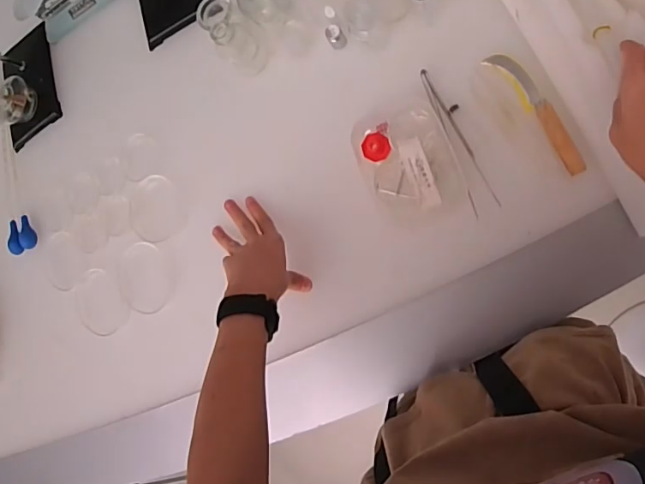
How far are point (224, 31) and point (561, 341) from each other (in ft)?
1.68

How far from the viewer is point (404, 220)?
2.025ft

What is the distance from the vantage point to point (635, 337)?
1152 millimetres

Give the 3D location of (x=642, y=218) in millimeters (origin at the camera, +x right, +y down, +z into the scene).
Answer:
(377, -21, 544)

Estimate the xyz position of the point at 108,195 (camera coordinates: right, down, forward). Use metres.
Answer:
(-0.321, -0.056, 0.732)

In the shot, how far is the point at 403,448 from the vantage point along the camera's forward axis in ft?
1.76

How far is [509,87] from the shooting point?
0.59 m

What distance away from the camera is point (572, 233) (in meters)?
0.57

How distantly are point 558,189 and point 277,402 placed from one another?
0.45 meters

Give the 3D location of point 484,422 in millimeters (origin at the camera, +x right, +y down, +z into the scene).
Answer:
(127, 156, 412)

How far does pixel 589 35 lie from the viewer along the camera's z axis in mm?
424

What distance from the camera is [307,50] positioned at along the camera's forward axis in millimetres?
655

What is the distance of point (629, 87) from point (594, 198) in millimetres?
240

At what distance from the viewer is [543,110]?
1.874 feet

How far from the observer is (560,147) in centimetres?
56.4
